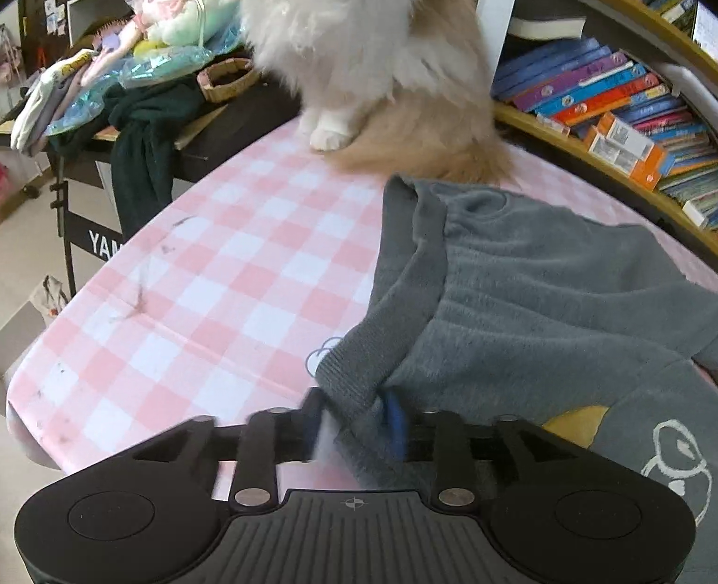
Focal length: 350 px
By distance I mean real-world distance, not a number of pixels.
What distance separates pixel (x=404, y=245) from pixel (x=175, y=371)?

About 164 mm.

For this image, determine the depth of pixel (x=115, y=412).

About 150 mm.

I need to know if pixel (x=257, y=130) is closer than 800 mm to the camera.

Yep.

